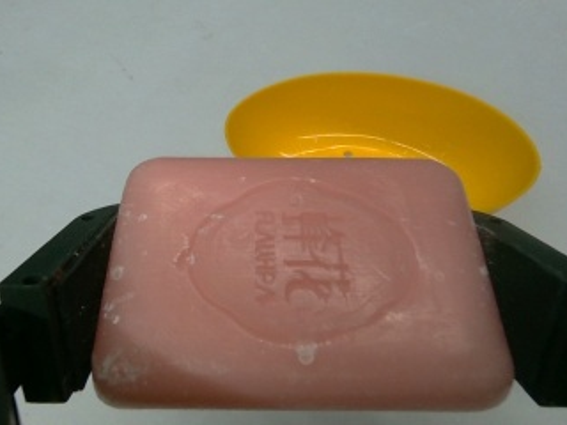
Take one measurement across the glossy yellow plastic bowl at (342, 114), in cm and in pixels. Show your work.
True size ≈ 12.6 cm
Opposite edges: (244, 99), (540, 166)
Size in pixels = √((540 − 244)² + (166 − 99)²) = 303 px
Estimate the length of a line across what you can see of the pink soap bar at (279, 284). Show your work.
True size ≈ 7.1 cm
Opposite edges: (107, 284), (489, 284)
Size in pixels = 489 − 107 = 382 px
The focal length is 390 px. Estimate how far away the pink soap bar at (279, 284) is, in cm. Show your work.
Distance from the camera = focal length × true size ÷ size in pixels = 390 × 7.1 ÷ 382 = 7.2 cm
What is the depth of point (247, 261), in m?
0.071
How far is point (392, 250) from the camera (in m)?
0.072
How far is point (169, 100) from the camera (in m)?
0.283
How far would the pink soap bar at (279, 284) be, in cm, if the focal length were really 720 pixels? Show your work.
Distance from the camera = focal length × true size ÷ size in pixels = 720 × 7.1 ÷ 382 = 13.4 cm
